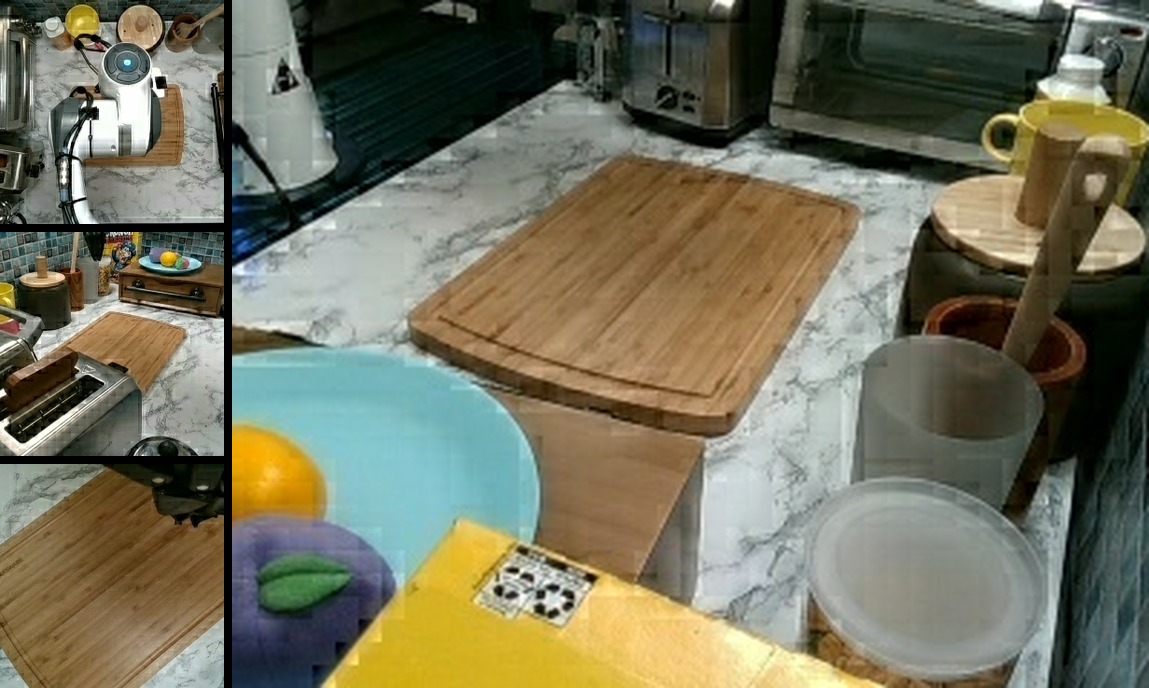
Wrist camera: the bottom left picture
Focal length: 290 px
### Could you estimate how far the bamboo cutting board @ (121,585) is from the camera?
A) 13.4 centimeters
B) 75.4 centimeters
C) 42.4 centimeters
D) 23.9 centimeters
C)

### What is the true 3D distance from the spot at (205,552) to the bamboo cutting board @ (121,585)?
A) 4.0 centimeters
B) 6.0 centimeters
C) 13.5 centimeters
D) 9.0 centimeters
C)

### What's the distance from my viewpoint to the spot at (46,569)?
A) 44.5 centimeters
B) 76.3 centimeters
A)

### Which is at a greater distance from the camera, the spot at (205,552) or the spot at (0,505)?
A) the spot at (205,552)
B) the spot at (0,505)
B)

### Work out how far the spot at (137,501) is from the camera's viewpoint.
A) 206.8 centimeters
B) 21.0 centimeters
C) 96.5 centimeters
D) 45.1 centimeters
D)

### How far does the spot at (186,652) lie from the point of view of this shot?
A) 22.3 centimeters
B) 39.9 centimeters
B)

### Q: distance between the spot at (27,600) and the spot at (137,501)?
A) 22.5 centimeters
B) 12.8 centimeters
A)

